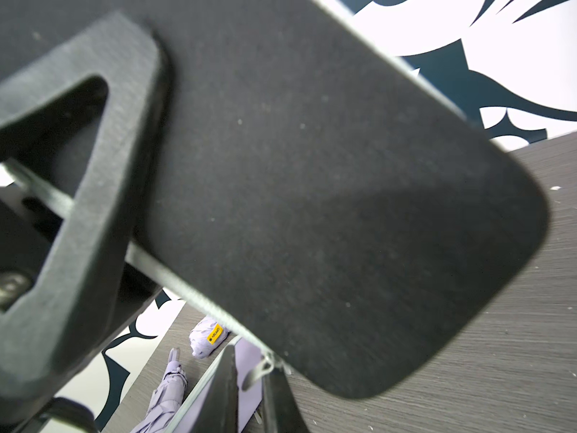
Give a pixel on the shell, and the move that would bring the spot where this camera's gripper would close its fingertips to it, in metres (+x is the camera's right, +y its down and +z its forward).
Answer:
(337, 188), offset (0.023, -0.058, -0.032)

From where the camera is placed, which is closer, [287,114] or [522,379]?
[287,114]

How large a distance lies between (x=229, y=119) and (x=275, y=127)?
0.47 inches

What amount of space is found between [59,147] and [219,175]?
0.05 m

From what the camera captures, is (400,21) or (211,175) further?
(400,21)

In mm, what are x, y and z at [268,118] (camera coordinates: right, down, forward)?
(-5, -23, 61)

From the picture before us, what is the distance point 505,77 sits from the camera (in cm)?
41.4

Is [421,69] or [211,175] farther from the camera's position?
[421,69]

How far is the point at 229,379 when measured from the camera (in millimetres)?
75

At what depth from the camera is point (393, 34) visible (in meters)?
0.42

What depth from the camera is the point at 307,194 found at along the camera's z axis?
62 millimetres

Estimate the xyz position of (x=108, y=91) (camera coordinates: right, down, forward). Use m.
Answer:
(-0.046, -0.030, 0.056)

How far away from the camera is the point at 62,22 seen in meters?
0.06

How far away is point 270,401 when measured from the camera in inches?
2.83

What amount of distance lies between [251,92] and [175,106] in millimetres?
20

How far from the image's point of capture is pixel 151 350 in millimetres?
582

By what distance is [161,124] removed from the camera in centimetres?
6.0

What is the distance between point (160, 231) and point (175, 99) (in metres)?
0.03
